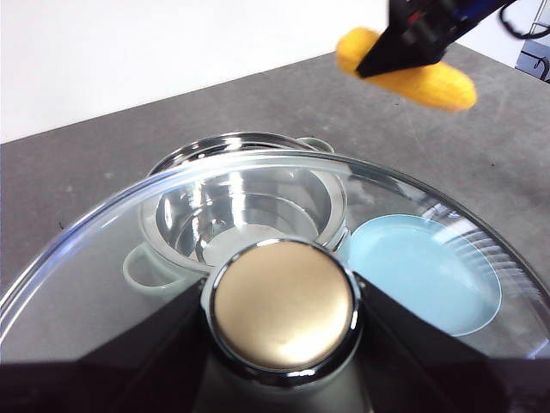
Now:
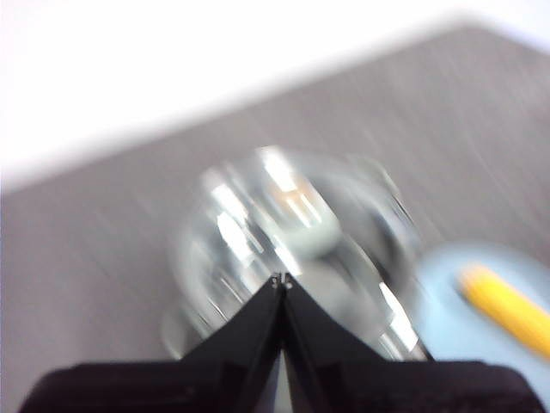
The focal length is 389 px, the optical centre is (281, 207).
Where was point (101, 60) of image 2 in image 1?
[64, 34]
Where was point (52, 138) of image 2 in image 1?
[12, 108]
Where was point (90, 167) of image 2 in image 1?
[50, 138]
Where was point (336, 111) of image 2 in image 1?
[291, 95]
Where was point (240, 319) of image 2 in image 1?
on the gripper
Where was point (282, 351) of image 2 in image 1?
on the gripper
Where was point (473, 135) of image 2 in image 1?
[412, 119]
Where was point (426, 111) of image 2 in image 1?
[372, 98]
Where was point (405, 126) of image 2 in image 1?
[352, 110]
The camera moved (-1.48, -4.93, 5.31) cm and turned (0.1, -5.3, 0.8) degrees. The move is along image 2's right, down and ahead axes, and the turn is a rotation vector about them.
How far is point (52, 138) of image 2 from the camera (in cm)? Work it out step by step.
In image 1: (12, 108)
Lens distortion: small
Corrected for the turn = (12, 108) rotated by (-0.1, 5.3, -0.8) degrees = (61, 118)
Disparity in y = 118 − 138 = -20 px
Pixels from centre = 118 − 207 = -89 px
Depth = (focal length × move down − pixels from centre × move ahead) ÷ disparity = (389 × (-4.93) − (-89) × 5.31) ÷ (-20) = (-1917.77 − (-472.59)) ÷ (-20) = -1445.18 ÷ (-20) = 72.3 cm
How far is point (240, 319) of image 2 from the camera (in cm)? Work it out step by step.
In image 1: it moves with the camera, so can't triangulate
Estimated depth ≈ 9.6 cm
